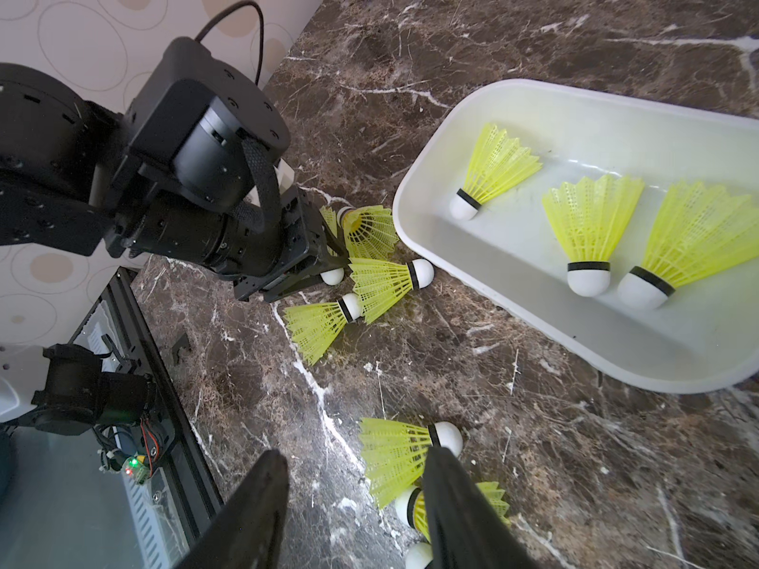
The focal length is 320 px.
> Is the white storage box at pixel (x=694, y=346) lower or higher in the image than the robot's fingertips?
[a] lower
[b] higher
[b] higher
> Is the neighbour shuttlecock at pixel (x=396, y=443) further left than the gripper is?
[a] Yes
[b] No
[b] No
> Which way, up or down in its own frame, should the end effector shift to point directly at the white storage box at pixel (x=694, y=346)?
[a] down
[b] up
[a] down
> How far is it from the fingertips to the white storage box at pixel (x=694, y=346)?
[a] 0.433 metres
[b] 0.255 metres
[b] 0.255 metres
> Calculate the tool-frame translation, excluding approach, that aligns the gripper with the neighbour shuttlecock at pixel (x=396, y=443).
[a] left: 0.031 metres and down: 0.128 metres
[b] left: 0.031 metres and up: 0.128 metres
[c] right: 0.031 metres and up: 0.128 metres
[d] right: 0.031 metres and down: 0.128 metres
[d] right: 0.031 metres and down: 0.128 metres
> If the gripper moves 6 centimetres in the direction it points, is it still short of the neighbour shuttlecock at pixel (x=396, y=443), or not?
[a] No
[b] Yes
[b] Yes
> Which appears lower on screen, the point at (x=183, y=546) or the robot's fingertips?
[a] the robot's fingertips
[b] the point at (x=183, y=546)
[b] the point at (x=183, y=546)
